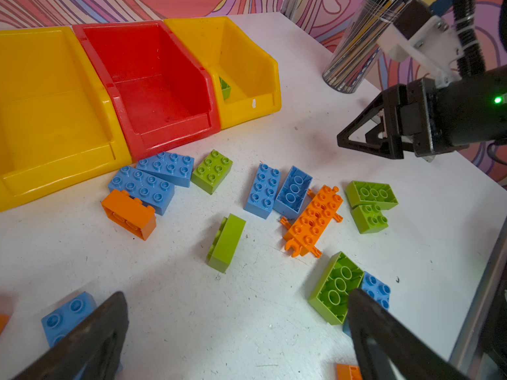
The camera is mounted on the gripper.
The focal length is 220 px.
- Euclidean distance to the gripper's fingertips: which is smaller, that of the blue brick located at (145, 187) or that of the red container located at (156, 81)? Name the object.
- The blue brick.
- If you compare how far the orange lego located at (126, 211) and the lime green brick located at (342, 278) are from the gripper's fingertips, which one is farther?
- The lime green brick.
